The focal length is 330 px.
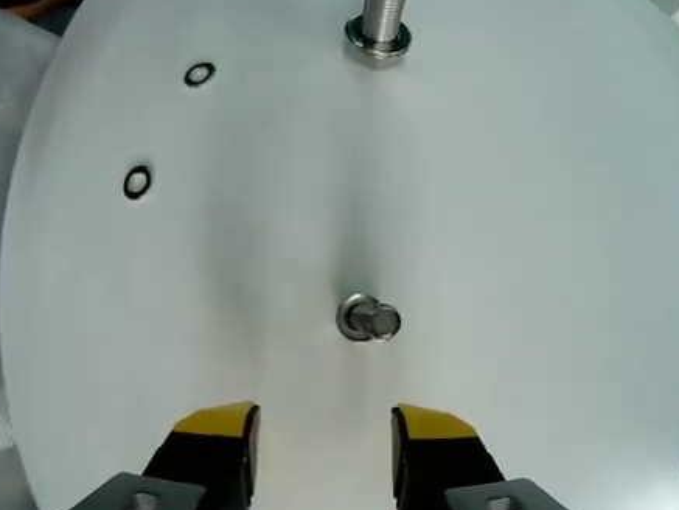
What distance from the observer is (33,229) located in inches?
5.50

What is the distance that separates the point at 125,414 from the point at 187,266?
85mm

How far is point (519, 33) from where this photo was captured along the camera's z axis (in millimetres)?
180

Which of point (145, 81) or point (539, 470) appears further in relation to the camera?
point (145, 81)

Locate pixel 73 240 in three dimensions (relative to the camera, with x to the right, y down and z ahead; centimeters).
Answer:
(-14.7, -0.9, 14.0)

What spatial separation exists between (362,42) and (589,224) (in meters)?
0.164

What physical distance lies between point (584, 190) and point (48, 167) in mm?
339

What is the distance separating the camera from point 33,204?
0.468 feet

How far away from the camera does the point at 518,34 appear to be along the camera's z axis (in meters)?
0.179

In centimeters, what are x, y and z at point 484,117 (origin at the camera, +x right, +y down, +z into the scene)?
(8.2, -7.7, 16.2)

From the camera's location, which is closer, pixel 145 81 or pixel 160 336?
pixel 160 336

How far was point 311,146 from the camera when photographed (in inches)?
6.02

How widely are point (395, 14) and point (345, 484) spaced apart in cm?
22.5

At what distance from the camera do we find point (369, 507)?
0.124 metres

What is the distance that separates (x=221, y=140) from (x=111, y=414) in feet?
0.506

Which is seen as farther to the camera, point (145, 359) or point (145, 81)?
point (145, 81)

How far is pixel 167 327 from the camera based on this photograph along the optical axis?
0.135m

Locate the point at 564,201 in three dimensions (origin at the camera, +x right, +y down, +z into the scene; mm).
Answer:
(130, -31, 156)

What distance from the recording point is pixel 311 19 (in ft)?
0.557

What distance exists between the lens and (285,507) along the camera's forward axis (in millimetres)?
122

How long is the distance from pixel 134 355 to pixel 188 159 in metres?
0.102
